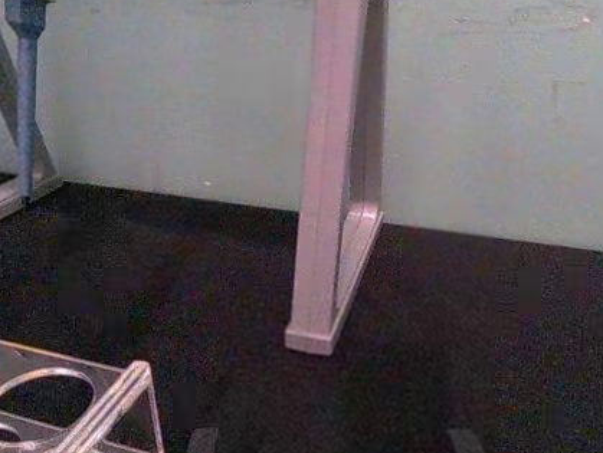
Operator: what is distance between the spot at pixel (12, 273) and the spot at pixel (402, 124)
[centimeters]
Robot: 28.5
Operator: What's the depth to the spot at pixel (12, 273) (centimeters)?
Robot: 36.7
Operator: Out of the spot at pixel (173, 253) and the spot at pixel (59, 28), which is closer in?
Robot: spot at pixel (173, 253)
Operator: the spot at pixel (383, 238) further from lens than the spot at pixel (435, 315)
True or false?
Robot: true
Operator: What is the true 3D distance from the spot at pixel (435, 315) to the spot at pixel (59, 28) (centimeters)?
Robot: 36.6
Operator: The spot at pixel (402, 124): more than 20 centimetres from the lens or not? True or false?
Robot: true
Operator: How far does the spot at pixel (173, 253) sit from the spot at pixel (223, 154) (centimeters)?
Robot: 11.0
Operator: Work out how far the spot at pixel (223, 154) is from the camera's viewpoint. [centimeters]
Robot: 46.8
